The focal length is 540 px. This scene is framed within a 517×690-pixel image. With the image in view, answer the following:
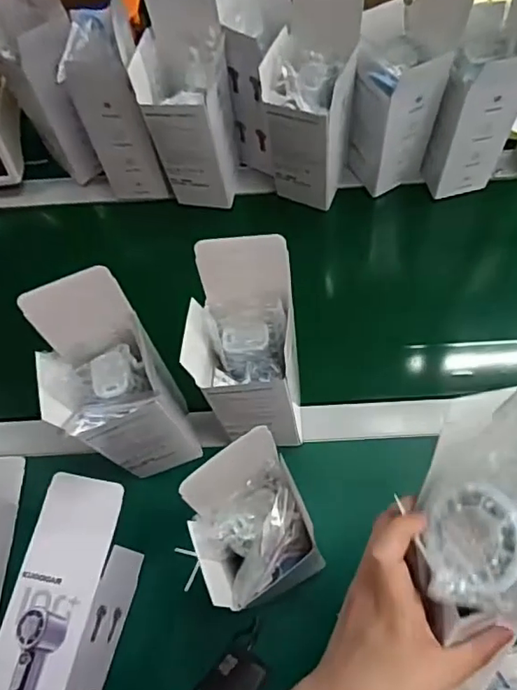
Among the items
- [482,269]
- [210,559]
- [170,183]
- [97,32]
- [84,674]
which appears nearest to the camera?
[210,559]

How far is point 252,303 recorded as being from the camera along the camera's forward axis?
0.453m

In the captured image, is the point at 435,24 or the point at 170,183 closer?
the point at 435,24

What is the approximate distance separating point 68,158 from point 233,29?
27.6cm

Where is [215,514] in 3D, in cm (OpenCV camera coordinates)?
(-3.0, 12.0, 37.7)

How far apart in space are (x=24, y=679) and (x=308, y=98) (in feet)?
1.991

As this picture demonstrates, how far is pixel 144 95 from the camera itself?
2.006 ft

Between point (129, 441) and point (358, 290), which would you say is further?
point (358, 290)

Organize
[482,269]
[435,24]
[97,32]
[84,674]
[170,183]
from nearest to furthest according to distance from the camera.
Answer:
[84,674] < [435,24] < [97,32] < [170,183] < [482,269]

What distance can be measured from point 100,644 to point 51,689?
0.177 ft

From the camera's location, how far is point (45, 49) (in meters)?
0.637

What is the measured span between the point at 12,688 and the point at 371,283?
67.8 cm

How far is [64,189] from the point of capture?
2.612 feet

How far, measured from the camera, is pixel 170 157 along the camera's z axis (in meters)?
0.674

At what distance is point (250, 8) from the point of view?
2.041 ft

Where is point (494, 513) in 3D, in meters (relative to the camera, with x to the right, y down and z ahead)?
(0.120, 0.085, 0.262)

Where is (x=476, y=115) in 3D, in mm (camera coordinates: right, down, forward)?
(235, -245, 598)

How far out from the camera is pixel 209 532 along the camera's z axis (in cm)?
37.2

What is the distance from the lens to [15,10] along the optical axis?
2.143 ft

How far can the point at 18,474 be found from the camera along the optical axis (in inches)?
23.40

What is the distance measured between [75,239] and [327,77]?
0.478m

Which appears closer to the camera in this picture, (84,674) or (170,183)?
(84,674)

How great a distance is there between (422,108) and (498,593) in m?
0.520
